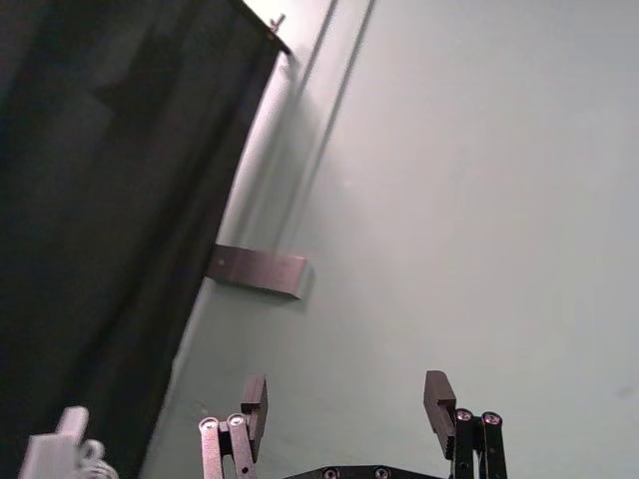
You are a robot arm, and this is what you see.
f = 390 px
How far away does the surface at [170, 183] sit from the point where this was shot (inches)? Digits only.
37.2
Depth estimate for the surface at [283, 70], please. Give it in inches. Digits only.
47.7
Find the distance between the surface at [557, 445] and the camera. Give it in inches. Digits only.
23.6
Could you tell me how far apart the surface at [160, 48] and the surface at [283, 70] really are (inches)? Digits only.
15.8
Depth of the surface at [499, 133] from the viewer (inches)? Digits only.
33.1
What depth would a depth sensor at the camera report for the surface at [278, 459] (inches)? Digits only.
30.1
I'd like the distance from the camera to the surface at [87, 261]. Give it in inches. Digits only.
32.1
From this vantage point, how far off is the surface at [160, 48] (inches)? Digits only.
36.1
